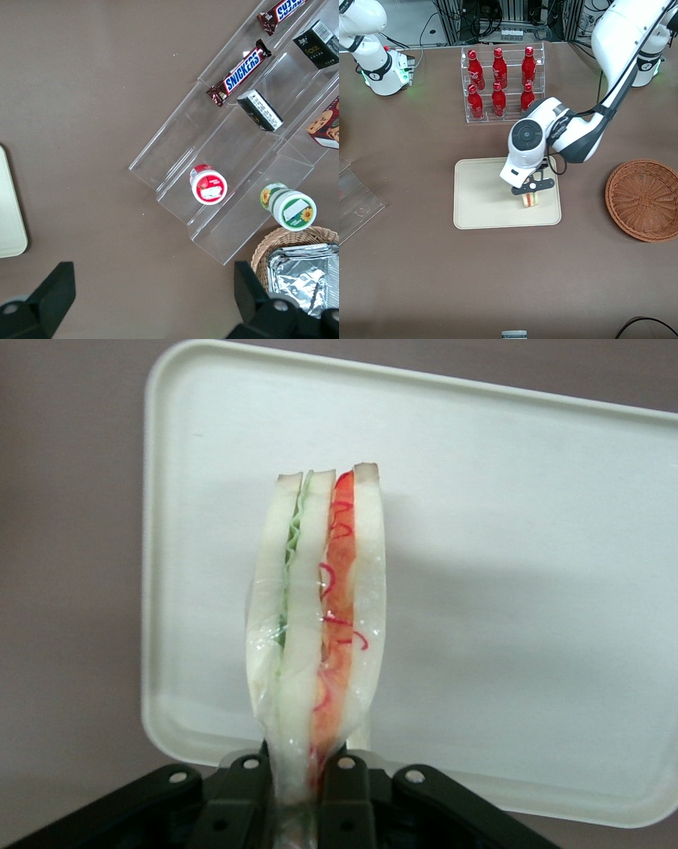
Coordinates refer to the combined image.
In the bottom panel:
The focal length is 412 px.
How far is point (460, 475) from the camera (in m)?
0.238
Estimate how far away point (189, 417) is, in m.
0.236
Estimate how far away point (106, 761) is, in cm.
30.8
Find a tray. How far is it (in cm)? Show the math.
Location: (531, 552)
Endpoints: (387, 760), (445, 377)
Size in pixels = sqrt((445 - 387)^2 + (760 - 377)^2) = 387 px
Real size: about 24.8 cm
Distance = focal length * real size / size in pixels = 412 * 24.8 / 387 = 26.4 cm
